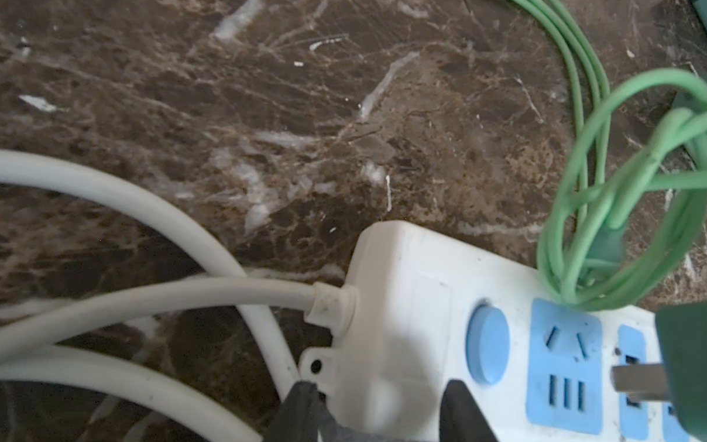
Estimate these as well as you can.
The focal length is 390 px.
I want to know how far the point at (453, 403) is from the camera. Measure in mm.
Approx. 87mm

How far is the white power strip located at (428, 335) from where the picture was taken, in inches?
Approx. 4in

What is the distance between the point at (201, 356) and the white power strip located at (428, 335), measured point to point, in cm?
Approx. 6cm

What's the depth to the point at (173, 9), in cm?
Approx. 12cm

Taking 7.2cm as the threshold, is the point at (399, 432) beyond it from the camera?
Yes

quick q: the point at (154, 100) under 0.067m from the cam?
No

